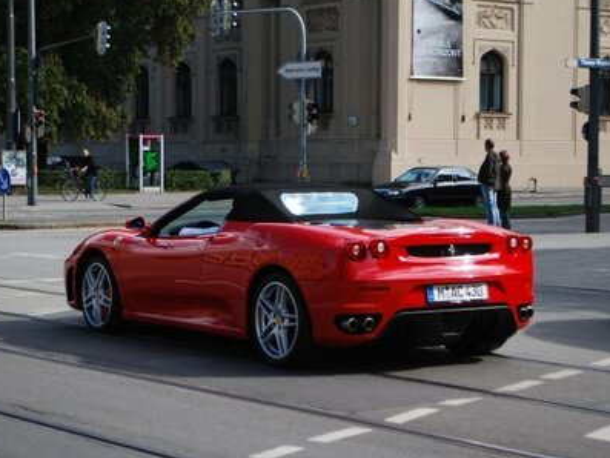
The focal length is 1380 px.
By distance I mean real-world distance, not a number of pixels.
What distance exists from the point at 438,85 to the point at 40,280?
36.4m

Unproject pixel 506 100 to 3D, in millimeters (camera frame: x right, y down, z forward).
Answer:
(7780, -4958, 53786)

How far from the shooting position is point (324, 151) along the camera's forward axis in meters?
53.5

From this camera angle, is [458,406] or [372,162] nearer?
[458,406]

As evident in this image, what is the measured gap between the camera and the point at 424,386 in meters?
9.39

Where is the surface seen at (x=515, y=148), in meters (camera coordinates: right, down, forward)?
(8.18, -3.13, 54.00)

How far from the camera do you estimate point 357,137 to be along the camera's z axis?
172 feet

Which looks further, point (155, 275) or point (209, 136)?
point (209, 136)

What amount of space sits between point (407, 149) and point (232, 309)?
41.2m

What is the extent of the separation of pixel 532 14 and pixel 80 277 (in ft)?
143

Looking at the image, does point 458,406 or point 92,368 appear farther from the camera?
point 92,368

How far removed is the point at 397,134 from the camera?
167 feet

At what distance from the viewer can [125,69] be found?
51165mm

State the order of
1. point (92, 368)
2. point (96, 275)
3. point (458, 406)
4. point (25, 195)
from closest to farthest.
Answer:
point (458, 406), point (92, 368), point (96, 275), point (25, 195)

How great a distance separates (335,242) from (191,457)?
2.88 m

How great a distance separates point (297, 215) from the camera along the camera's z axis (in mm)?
10593

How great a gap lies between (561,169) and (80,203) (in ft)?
67.6

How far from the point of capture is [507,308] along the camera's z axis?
33.5 ft

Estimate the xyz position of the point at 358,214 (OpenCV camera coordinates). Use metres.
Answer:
(0.43, -0.12, 11.03)

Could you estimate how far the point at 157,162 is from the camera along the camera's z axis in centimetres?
5127

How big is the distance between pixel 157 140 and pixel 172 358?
40.9 m

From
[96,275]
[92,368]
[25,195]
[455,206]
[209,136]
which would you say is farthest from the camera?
[209,136]

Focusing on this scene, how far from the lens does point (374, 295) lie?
9.62m
